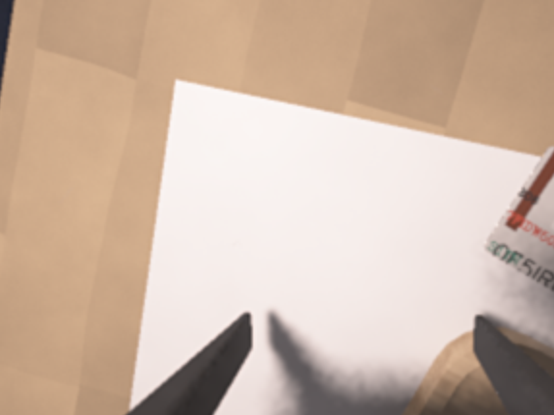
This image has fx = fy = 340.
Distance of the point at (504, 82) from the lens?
From the viewpoint of this photo, the point at (504, 82) is 12.1 cm away.
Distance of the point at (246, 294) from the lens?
From the viewpoint of this photo, the point at (246, 294) is 16.6 cm away.
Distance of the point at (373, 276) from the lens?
From the viewpoint of this photo, the point at (373, 276) is 14.9 cm away.
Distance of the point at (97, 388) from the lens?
From the viewpoint of this photo, the point at (97, 388) is 19.5 cm away.
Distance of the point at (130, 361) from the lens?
From the viewpoint of this photo, the point at (130, 361) is 18.8 cm away.
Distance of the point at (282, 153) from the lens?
From the viewpoint of this photo, the point at (282, 153) is 15.1 cm away.
